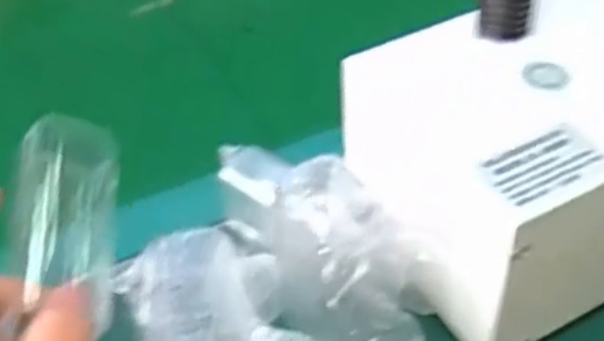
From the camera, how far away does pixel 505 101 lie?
371mm

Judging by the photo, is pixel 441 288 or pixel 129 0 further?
pixel 129 0

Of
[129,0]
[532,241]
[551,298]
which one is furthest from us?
[129,0]

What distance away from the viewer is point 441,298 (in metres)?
0.398

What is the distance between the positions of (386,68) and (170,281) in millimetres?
145

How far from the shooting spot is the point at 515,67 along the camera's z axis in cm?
38.8

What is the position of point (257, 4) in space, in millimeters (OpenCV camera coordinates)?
(-39, -144, 734)

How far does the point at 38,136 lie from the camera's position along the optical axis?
1.303 feet

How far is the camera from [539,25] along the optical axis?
413 mm

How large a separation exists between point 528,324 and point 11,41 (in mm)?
499

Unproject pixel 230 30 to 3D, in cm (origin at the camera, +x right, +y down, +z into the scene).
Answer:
(-6.2, -12.1, 73.2)

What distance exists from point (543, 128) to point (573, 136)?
0.044 feet

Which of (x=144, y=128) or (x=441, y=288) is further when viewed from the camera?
(x=144, y=128)

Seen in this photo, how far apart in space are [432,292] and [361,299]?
0.241 ft

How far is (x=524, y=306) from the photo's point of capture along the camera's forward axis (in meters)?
0.371

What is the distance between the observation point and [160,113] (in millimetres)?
755

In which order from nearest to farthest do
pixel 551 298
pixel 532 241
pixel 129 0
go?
pixel 532 241 → pixel 551 298 → pixel 129 0

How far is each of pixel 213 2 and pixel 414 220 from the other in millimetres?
395

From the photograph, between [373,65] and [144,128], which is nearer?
[373,65]

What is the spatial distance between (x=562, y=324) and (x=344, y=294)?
0.130m

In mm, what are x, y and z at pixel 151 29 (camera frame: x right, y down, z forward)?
(-125, -118, 712)

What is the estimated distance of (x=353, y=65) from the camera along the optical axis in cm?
40.4

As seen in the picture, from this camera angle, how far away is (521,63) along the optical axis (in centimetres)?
39.1
